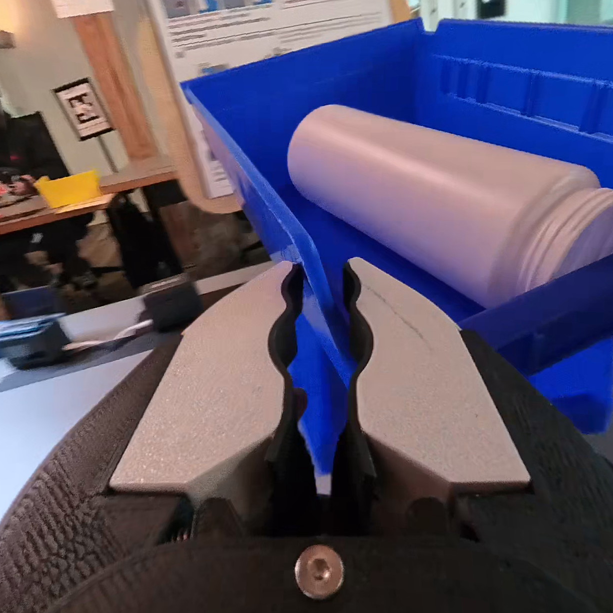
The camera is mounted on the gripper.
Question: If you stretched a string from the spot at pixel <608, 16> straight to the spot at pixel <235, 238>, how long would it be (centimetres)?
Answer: About 479.4 centimetres apart.

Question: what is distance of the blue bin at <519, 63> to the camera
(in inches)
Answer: Roughly 10.0 inches.

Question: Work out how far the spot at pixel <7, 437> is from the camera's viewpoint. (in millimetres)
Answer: 443 millimetres, roughly.

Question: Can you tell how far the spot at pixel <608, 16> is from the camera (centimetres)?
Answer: Approximately 416.8 centimetres.

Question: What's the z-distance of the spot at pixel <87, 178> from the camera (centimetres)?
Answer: 163.4 centimetres.

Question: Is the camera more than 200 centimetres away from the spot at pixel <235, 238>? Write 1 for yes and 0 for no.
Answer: 1

